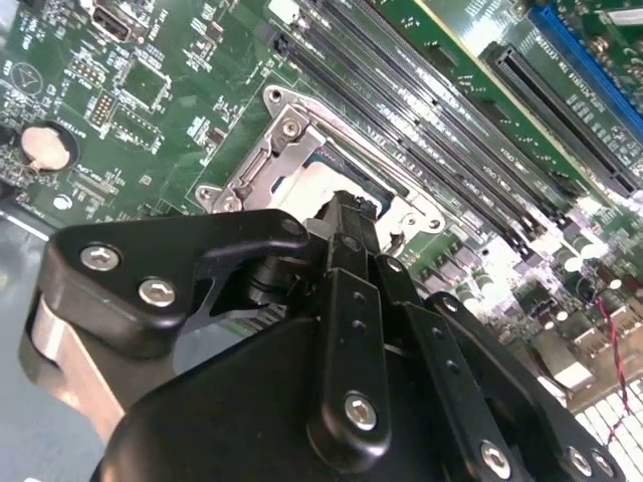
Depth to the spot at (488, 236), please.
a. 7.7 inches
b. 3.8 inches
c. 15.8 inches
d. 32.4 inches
a
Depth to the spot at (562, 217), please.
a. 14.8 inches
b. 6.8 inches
b
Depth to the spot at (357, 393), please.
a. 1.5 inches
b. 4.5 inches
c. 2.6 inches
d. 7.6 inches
c
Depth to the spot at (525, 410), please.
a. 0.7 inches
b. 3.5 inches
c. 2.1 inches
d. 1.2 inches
b
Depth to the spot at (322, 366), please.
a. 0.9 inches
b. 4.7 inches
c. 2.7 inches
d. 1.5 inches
c
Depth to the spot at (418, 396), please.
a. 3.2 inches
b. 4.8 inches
a
